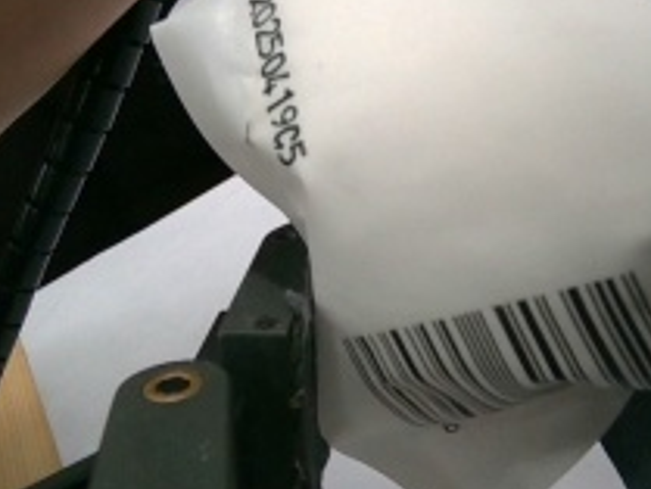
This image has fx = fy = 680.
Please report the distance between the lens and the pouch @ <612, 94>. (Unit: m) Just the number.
0.057
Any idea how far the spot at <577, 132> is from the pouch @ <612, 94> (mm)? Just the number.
4
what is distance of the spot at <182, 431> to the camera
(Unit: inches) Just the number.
2.6
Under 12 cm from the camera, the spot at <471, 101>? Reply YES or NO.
YES.
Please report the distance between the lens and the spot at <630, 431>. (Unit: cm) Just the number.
8.3
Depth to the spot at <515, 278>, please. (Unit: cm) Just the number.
6.5
